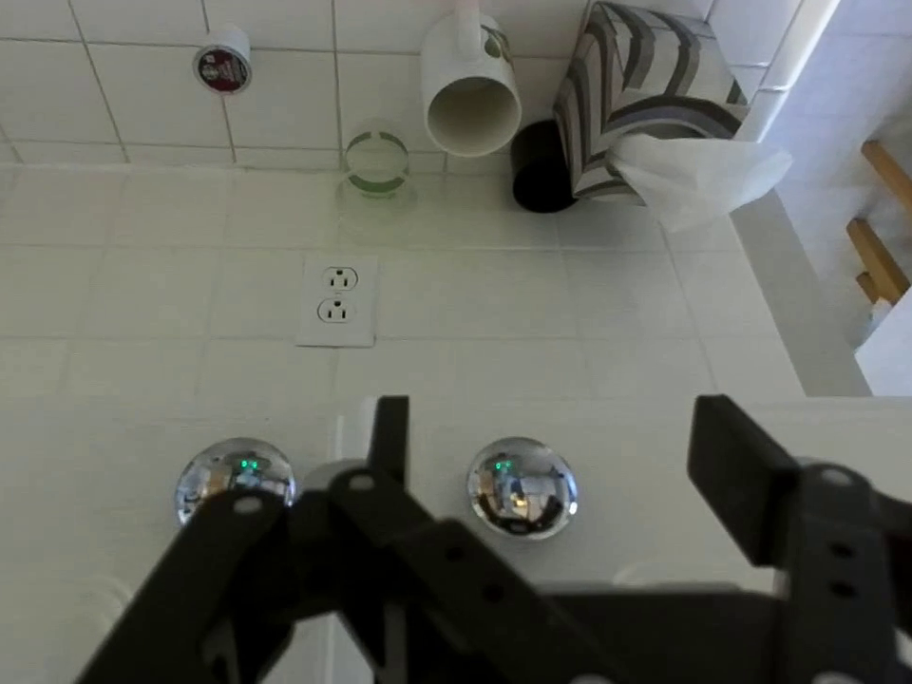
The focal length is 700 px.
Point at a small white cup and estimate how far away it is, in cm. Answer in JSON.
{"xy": [224, 61], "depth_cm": 58.8}
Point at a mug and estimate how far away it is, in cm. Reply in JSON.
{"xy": [466, 70], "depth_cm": 54.9}
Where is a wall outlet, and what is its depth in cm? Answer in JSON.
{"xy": [337, 303], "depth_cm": 64.1}
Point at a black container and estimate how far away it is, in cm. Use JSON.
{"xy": [541, 171], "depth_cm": 68.0}
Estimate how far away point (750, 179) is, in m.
0.572
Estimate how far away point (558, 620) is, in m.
0.079
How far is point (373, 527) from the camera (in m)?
0.107
